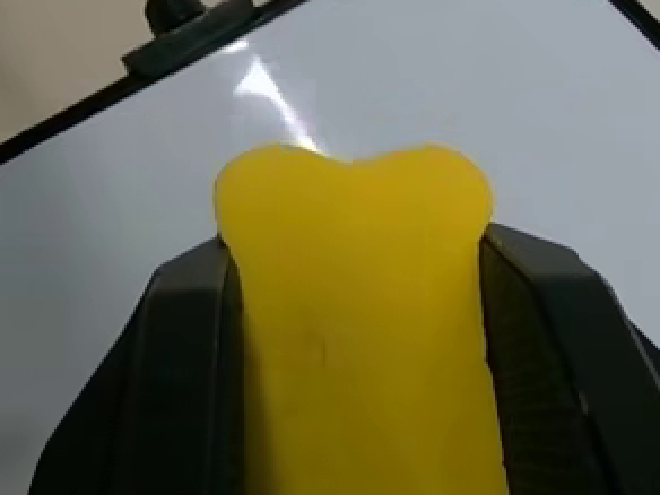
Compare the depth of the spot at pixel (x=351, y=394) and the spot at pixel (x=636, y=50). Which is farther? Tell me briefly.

Probably the spot at pixel (x=636, y=50).

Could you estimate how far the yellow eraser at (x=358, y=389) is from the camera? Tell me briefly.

The camera is 90mm from the yellow eraser at (x=358, y=389).

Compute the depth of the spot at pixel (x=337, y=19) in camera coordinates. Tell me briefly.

Its depth is about 201mm.

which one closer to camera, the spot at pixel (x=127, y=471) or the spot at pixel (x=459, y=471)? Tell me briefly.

Looks like the spot at pixel (x=127, y=471).

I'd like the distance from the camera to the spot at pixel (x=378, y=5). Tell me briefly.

It's 201mm away.

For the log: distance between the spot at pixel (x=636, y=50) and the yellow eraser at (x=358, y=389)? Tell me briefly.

Around 128mm.

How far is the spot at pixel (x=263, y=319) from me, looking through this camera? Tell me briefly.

Close to 92mm.

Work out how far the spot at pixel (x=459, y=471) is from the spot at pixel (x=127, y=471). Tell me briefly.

The distance is about 36mm.

